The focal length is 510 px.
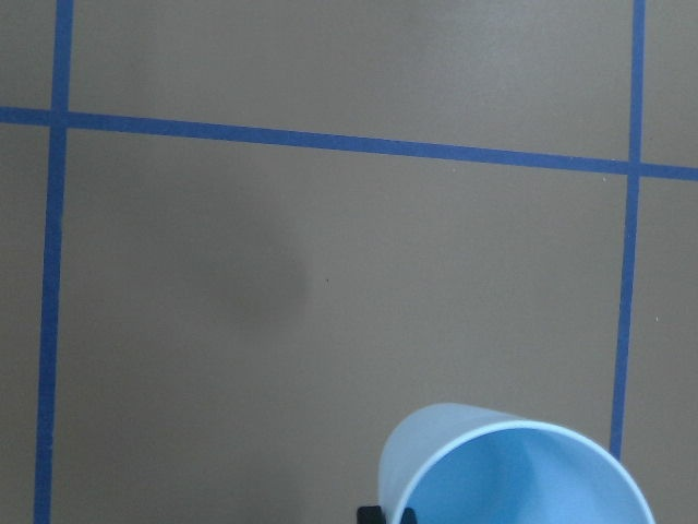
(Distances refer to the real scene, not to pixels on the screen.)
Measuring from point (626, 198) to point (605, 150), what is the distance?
4.0cm

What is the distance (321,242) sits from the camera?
345 millimetres

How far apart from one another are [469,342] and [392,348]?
5.7cm

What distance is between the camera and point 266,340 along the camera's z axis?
342 millimetres

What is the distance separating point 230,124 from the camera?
334 mm

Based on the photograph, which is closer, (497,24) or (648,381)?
(497,24)

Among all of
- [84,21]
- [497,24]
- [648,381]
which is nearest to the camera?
[84,21]

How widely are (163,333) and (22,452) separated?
114mm

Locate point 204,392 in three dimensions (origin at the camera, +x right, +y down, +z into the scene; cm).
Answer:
(-9.6, 8.5, 33.7)

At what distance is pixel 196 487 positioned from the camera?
33.8 centimetres

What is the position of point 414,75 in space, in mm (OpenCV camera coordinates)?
(46, -130, 351)

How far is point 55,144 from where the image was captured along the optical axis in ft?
1.042

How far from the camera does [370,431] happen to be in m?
0.355

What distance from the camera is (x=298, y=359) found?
346 mm

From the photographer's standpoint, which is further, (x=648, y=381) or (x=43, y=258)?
(x=648, y=381)

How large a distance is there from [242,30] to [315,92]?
6.1cm

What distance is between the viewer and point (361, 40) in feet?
1.131

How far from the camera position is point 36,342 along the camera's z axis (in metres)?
0.320

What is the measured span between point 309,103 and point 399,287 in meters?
0.140

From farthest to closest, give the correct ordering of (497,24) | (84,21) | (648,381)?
(648,381)
(497,24)
(84,21)

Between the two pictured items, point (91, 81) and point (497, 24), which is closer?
point (91, 81)

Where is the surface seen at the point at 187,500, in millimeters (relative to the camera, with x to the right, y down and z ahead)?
(-108, 157, 337)

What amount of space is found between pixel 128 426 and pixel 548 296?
0.305 m
